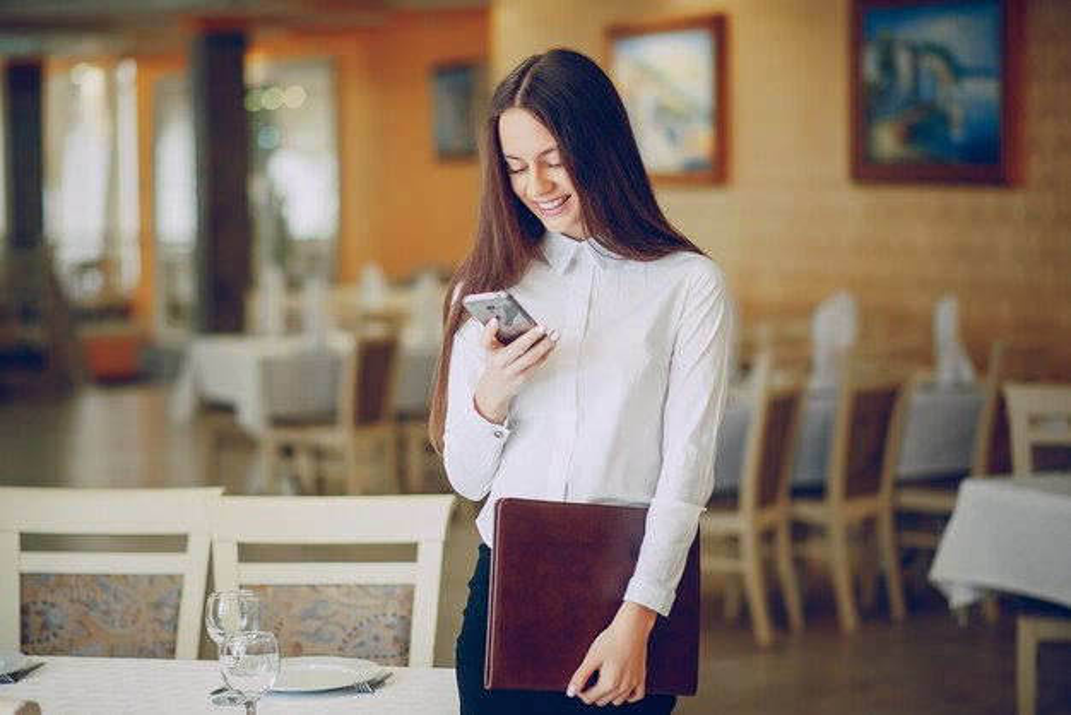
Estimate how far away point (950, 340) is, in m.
6.906
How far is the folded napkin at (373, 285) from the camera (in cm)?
1128.1
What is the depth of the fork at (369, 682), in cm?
244.9
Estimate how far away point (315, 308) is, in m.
8.648
